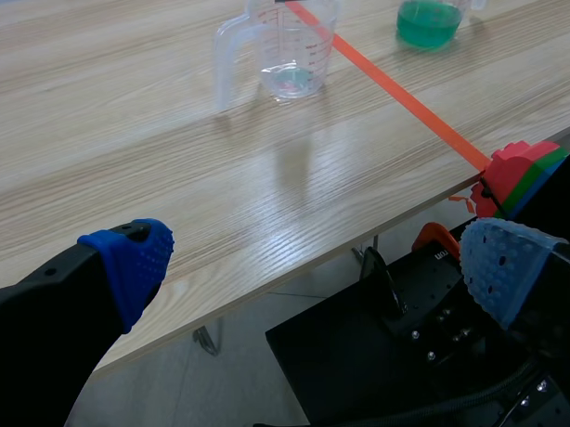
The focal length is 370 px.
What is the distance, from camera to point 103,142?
0.372 metres

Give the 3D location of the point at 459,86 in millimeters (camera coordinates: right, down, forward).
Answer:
(200, -145, 414)

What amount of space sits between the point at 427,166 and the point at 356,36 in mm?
233

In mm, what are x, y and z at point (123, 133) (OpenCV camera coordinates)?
(-168, -83, 379)

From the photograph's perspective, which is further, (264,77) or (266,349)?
(266,349)

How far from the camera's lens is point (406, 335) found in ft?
1.510

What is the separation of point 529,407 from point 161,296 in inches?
14.90

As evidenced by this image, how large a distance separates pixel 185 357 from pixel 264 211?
740mm

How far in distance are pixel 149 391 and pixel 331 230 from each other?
795 millimetres

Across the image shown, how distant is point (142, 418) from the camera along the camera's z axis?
2.755 feet

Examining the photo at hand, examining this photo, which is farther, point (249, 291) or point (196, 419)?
point (196, 419)

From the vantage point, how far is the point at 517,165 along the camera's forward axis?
292mm

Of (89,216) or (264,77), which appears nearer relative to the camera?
(89,216)

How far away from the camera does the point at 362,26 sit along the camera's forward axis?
1.617 ft

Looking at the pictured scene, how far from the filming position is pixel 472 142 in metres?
0.362

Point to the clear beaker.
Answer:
(280,45)

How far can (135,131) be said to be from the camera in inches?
15.01

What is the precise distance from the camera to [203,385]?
878 millimetres
